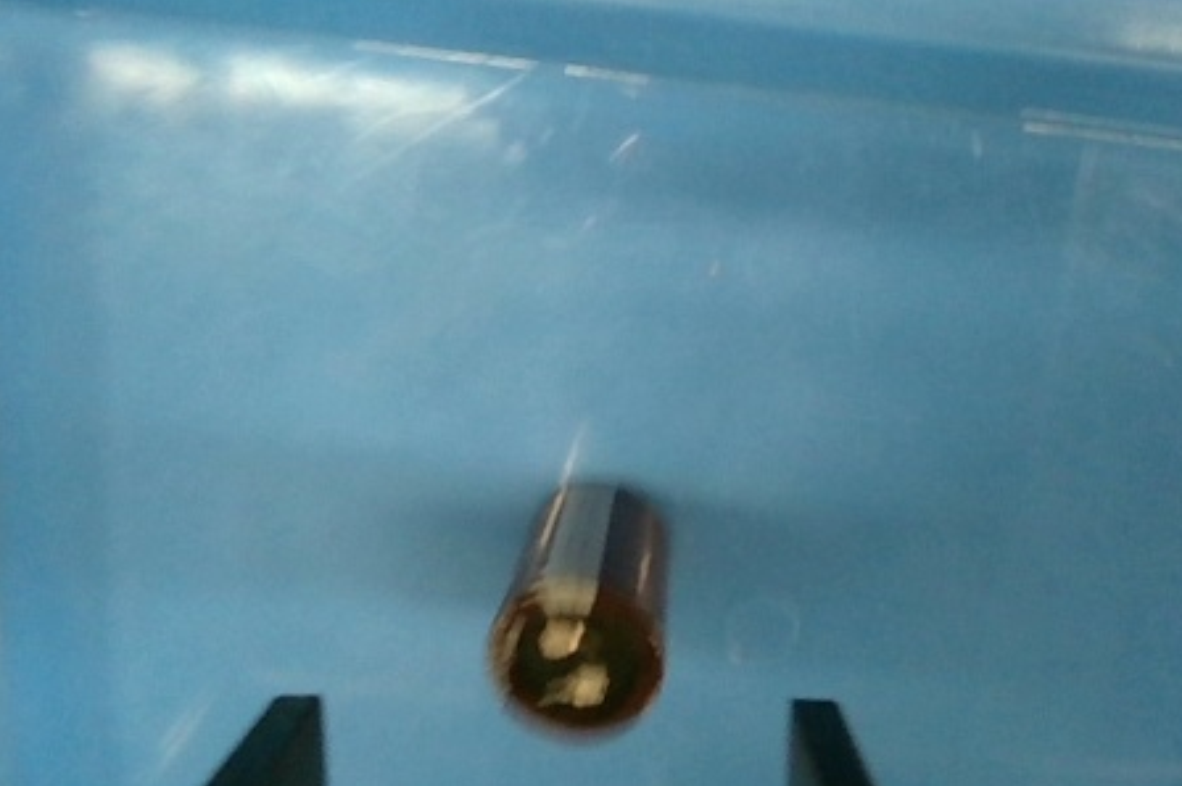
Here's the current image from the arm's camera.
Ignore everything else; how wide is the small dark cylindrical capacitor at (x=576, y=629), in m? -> 0.026 meters.
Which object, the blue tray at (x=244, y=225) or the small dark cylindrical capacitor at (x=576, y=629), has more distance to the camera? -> The blue tray.
